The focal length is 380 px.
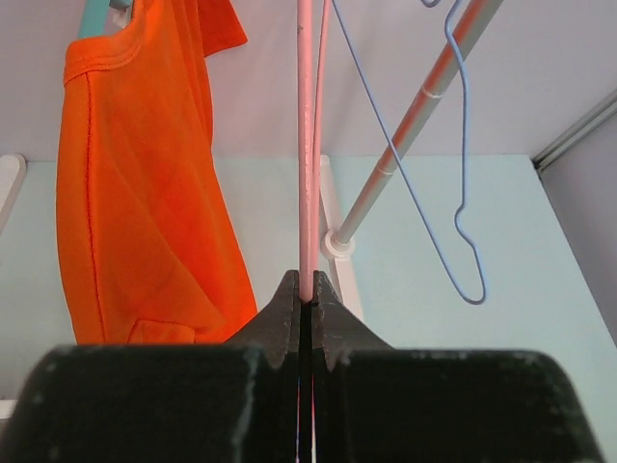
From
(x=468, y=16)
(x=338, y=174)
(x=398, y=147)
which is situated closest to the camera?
(x=468, y=16)

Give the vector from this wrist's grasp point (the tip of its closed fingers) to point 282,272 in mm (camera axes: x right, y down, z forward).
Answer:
(-47, 47, 492)

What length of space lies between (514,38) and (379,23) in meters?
0.22

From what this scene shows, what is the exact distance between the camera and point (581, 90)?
690 millimetres

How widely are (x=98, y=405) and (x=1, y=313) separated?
66.7 centimetres

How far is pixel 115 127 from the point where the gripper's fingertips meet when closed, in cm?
12.3

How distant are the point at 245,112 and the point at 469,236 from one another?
0.49 meters

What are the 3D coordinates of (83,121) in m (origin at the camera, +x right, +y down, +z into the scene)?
(-0.100, -0.049, 0.163)

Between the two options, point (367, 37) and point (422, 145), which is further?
point (422, 145)

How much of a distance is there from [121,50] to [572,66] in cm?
72.1

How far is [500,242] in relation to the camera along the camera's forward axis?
756 mm

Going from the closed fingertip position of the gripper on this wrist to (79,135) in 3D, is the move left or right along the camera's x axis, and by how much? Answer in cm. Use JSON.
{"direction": "left", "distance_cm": 9.9}

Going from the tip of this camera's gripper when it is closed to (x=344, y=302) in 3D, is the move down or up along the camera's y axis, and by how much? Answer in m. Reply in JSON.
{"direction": "down", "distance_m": 0.094}

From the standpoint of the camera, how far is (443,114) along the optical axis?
2.282 ft

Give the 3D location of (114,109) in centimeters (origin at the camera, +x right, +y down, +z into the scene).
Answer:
(-9.6, -6.1, 18.2)

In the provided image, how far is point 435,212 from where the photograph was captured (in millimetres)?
757

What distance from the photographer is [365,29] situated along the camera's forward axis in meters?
0.51

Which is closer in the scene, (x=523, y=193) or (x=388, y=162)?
(x=388, y=162)

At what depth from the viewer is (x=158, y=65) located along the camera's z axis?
8.76 inches

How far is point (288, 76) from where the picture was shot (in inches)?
22.12

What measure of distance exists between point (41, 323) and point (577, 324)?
2.999 ft

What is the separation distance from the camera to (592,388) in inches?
25.95

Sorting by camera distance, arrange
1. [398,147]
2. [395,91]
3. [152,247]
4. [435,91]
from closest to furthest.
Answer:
[152,247] < [435,91] < [398,147] < [395,91]

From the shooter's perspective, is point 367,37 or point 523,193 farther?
point 523,193

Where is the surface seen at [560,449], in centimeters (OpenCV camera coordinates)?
(2.0, 1.7, 3.0)

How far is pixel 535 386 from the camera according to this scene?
0.03 m

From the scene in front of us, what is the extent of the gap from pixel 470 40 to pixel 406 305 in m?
0.47
